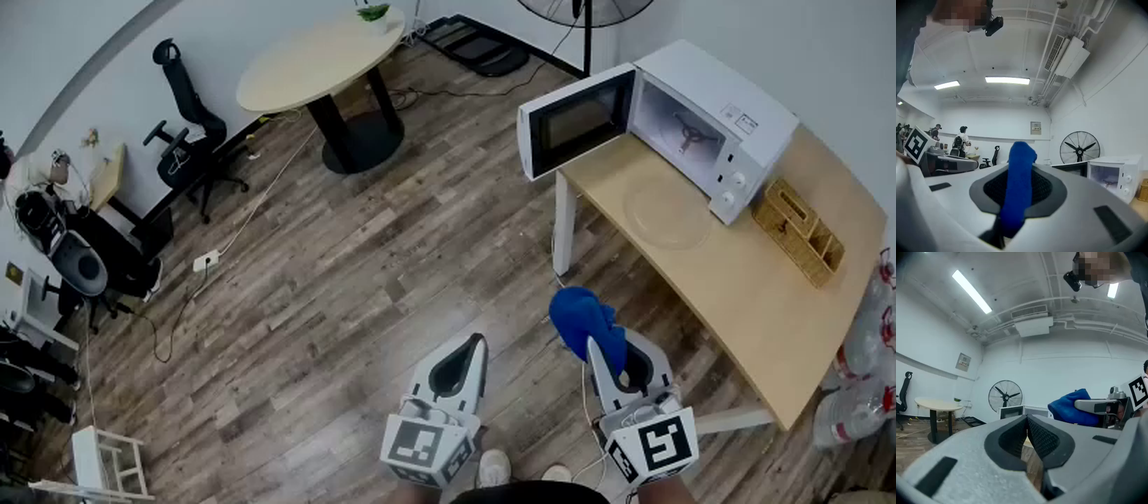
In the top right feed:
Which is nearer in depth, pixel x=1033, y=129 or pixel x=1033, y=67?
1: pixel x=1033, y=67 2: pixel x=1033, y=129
1
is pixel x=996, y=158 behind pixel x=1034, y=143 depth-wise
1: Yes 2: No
2
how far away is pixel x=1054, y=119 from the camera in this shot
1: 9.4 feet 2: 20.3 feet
1
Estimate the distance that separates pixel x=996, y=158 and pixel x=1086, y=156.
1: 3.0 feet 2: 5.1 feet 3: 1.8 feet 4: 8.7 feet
4
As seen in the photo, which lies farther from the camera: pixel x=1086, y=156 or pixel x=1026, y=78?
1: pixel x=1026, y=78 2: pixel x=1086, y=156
1
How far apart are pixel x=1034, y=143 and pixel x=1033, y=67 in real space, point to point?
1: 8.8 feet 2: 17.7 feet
1
